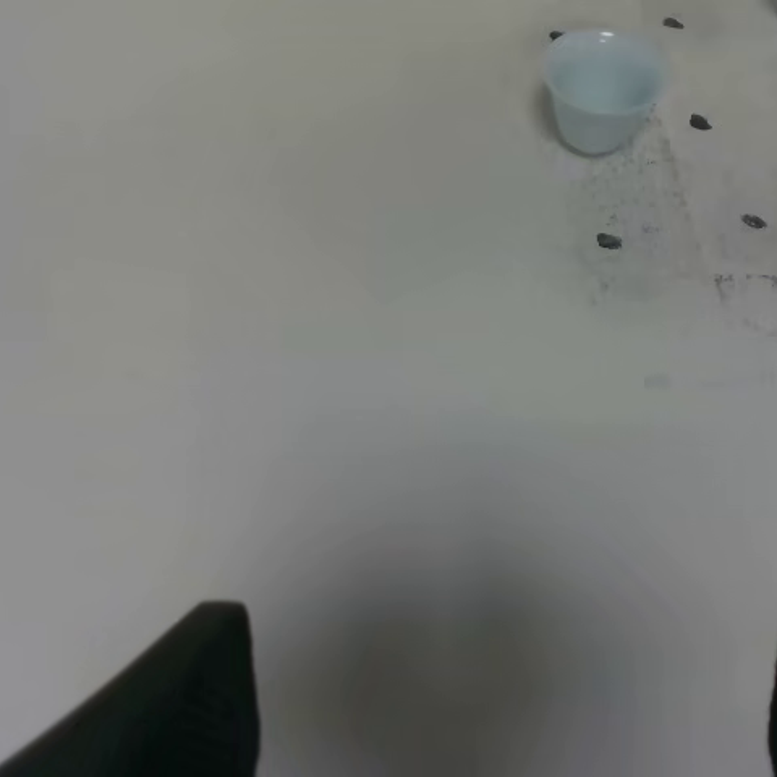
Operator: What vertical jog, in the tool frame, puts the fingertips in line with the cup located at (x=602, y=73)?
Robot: 3.1 cm up
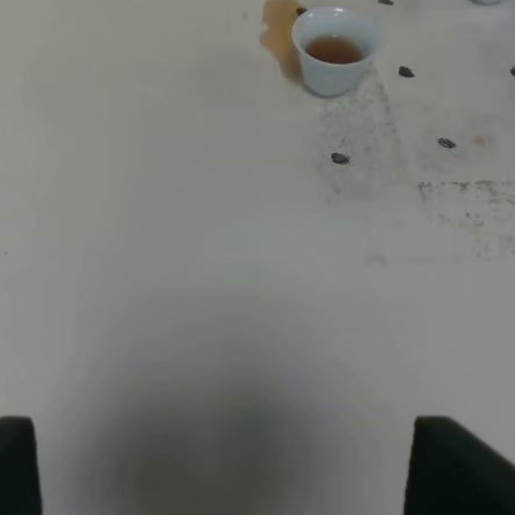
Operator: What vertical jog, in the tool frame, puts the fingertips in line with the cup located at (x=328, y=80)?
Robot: 1.0 cm up
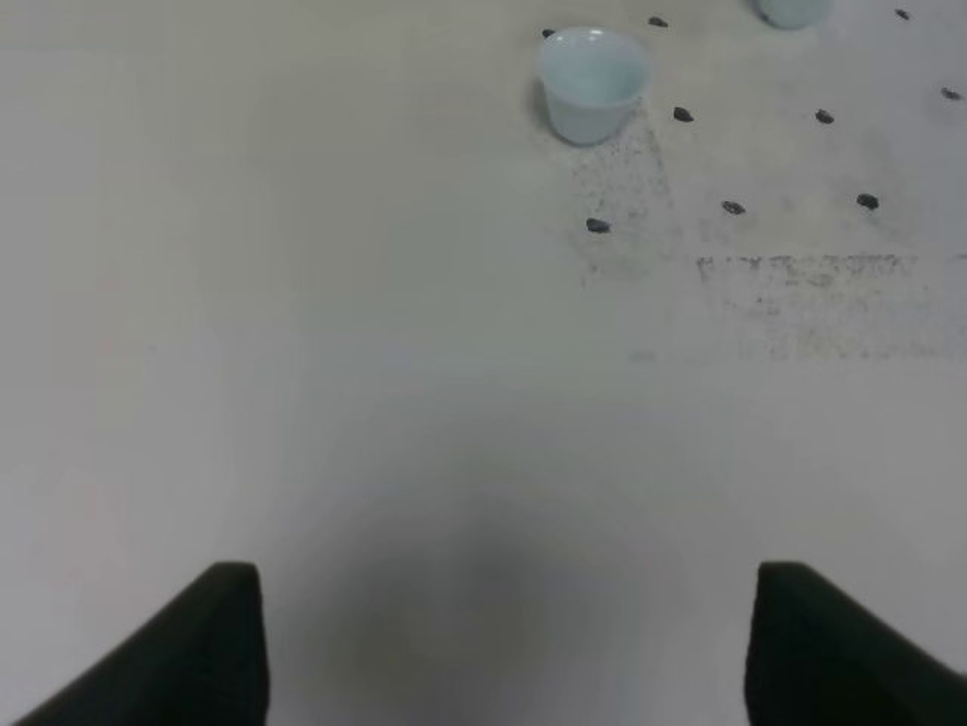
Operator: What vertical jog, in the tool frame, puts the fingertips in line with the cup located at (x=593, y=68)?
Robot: 3.2 cm up
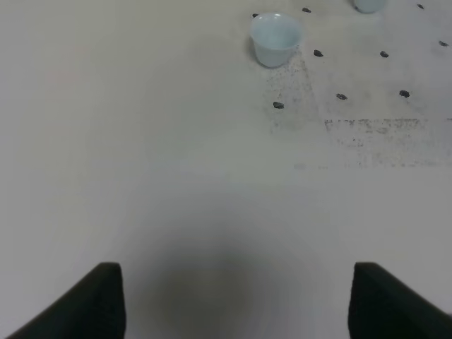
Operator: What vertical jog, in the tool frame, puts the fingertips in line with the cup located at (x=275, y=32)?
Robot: 3.1 cm up
